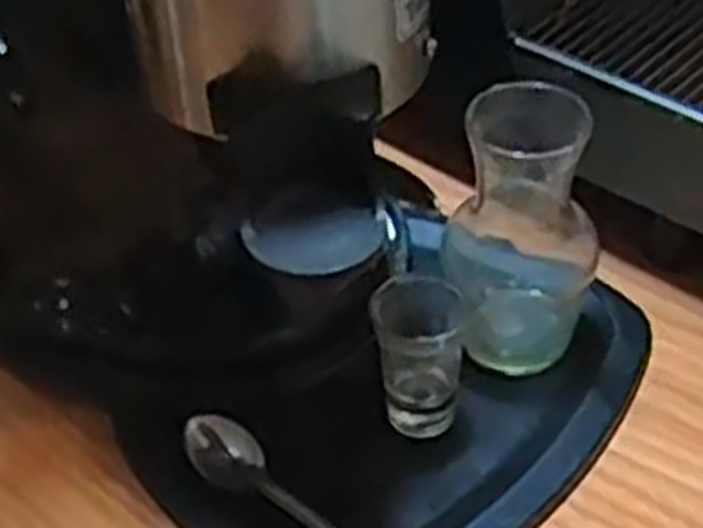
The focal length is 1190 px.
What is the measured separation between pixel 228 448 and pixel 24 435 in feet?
0.34

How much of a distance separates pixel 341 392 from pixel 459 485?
7.8 cm

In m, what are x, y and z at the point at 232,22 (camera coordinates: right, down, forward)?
(-0.042, -0.087, 0.446)

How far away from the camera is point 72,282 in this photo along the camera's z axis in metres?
0.59

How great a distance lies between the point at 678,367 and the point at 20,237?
1.071 feet

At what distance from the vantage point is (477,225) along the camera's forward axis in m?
0.60

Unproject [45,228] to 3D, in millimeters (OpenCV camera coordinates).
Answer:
(-144, -16, 582)

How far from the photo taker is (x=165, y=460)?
553mm

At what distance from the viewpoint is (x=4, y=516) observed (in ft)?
1.76

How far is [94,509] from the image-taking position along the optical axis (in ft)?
1.76

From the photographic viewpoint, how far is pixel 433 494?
0.53m

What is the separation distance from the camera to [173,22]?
0.45 m

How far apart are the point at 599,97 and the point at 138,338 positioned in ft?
0.85

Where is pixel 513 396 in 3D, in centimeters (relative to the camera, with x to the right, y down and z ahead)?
(8.0, 6.5, 57.2)

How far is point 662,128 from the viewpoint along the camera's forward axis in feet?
1.92

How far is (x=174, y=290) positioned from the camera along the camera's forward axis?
1.936 feet

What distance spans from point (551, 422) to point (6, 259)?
272 mm
